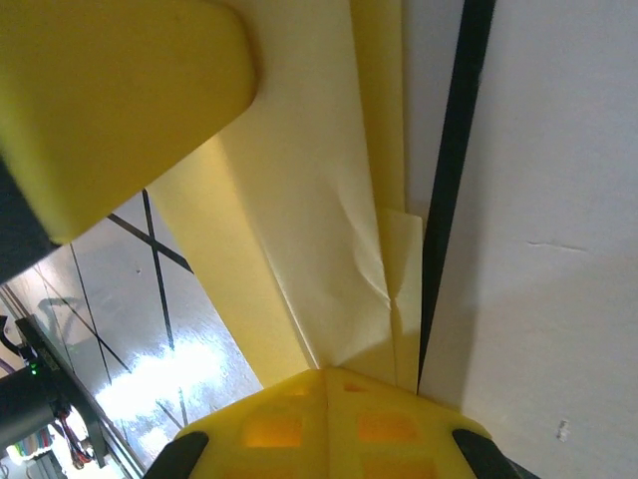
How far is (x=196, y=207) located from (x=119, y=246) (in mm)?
75

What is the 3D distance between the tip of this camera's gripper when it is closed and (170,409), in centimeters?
13.0

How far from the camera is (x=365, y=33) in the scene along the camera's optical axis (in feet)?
0.191

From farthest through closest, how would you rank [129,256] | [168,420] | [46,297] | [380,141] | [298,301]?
[46,297]
[168,420]
[129,256]
[298,301]
[380,141]

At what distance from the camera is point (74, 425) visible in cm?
37.5

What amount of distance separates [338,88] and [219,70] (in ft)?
0.062

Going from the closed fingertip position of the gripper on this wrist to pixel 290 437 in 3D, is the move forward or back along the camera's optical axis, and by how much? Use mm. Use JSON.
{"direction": "back", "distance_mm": 29}

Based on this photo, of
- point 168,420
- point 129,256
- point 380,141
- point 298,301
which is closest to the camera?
point 380,141

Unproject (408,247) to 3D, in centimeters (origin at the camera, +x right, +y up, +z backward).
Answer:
(1.5, -0.1, -6.7)

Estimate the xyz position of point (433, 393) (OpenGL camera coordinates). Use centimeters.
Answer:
(2.2, -2.8, -7.4)

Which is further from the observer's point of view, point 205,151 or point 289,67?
point 205,151

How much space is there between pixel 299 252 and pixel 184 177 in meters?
0.043

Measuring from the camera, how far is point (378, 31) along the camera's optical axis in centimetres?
5.7

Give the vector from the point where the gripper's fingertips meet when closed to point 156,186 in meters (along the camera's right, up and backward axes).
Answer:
(-0.051, 0.052, -0.025)

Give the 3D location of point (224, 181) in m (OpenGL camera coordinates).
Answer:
(-0.022, 0.015, -0.093)

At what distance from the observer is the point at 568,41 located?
0.142ft

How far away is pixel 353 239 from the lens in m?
0.074

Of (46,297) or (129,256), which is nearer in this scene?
(129,256)

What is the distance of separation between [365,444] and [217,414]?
0.088 feet

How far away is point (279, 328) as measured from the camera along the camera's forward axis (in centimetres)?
10.0

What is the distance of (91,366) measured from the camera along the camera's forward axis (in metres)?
0.286

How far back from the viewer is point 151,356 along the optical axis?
0.182m

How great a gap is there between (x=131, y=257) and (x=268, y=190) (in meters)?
0.098

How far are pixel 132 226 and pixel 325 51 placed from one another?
0.111 meters

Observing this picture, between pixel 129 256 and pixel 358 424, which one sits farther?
pixel 129 256

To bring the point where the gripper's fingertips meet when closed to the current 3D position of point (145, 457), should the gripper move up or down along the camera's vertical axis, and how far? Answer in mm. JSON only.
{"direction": "down", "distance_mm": 111}

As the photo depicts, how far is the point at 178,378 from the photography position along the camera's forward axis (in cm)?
16.7
